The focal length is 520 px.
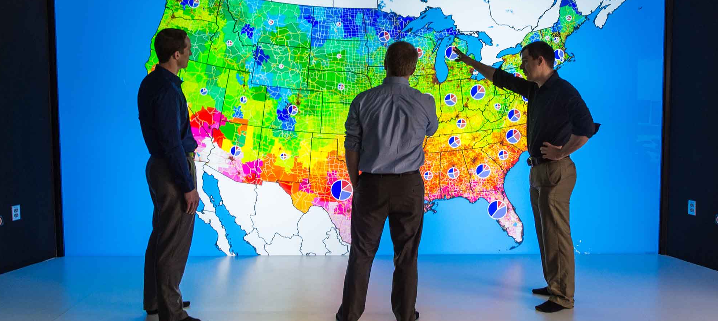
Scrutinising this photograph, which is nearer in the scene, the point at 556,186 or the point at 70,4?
the point at 556,186

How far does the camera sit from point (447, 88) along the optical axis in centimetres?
374

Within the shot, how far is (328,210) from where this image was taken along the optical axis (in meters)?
3.76

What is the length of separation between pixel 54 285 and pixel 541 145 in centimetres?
289

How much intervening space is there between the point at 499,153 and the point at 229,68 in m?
2.03

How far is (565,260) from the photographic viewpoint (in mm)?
2672

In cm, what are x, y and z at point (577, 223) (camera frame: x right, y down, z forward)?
(163, 47, 386)

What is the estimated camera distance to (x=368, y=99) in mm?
2360

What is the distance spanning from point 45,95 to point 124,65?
0.58 metres

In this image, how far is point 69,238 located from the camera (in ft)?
12.3

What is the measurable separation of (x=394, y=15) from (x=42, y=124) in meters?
2.59

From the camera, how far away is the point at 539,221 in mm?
2906

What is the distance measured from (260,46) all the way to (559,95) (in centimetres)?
206

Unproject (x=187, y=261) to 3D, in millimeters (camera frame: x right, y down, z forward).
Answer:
(-1182, 701, 3606)

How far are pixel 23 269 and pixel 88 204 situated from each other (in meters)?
0.57

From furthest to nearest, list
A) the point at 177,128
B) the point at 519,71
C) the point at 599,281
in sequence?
the point at 519,71 > the point at 599,281 > the point at 177,128

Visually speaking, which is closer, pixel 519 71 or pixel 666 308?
pixel 666 308

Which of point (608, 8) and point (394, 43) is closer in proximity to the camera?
point (394, 43)

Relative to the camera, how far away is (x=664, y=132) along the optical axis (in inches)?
152

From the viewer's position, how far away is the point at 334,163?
147 inches

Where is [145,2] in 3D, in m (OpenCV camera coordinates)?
(-1.51, -1.11, 3.65)

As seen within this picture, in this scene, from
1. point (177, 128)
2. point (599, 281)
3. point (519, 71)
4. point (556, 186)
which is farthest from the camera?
point (519, 71)

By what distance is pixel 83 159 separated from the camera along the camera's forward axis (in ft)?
12.2
